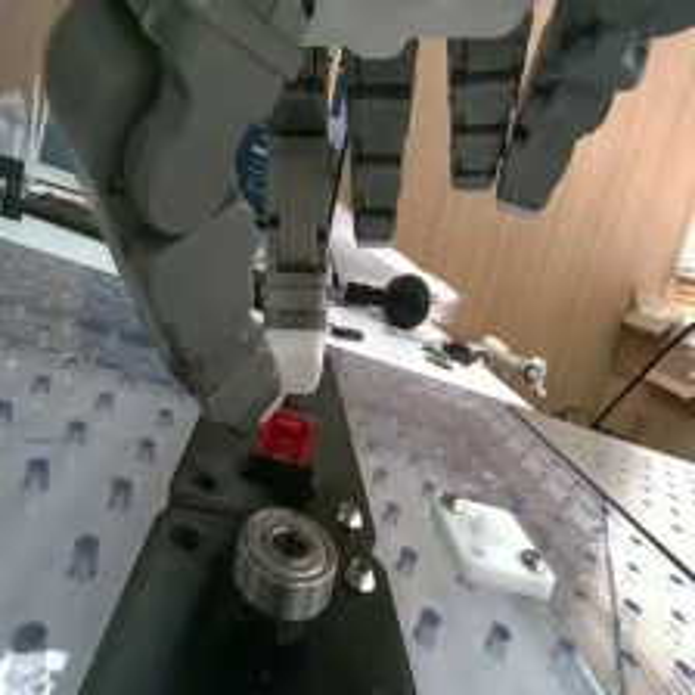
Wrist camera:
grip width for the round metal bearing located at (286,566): 2.2 cm.
